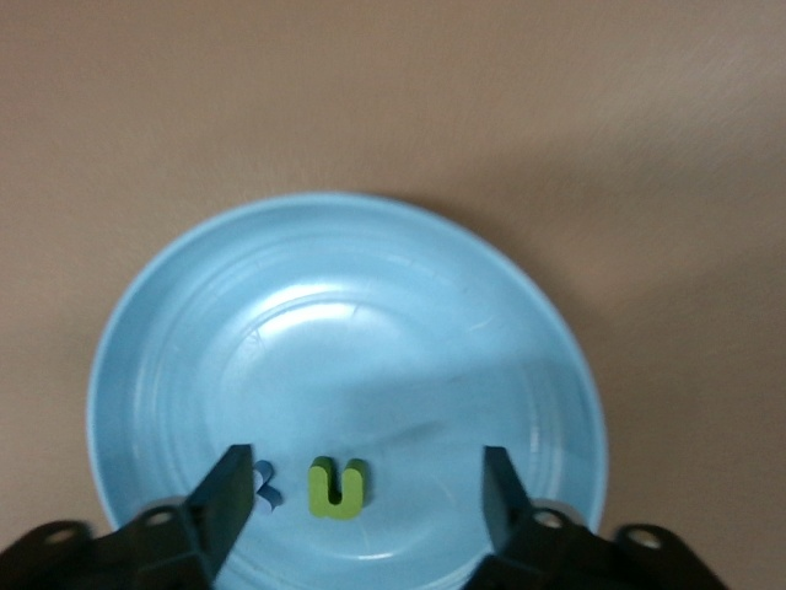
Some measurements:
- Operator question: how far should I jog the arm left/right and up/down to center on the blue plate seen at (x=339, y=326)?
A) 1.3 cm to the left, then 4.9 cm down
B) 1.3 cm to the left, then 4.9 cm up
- B
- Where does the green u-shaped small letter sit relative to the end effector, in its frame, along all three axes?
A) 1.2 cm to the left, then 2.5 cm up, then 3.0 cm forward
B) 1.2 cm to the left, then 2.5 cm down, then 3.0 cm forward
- B
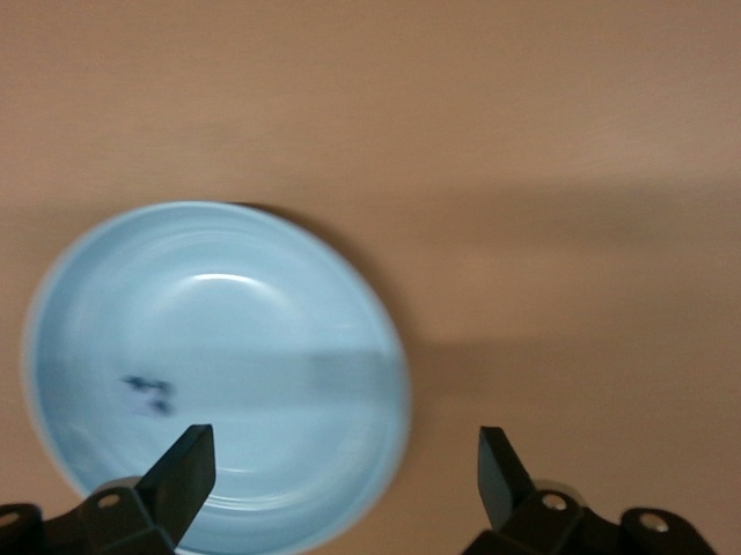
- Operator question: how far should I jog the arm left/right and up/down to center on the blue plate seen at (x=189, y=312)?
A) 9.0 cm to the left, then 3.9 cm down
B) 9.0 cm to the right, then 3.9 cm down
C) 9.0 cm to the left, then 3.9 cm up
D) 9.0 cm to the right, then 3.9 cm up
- C
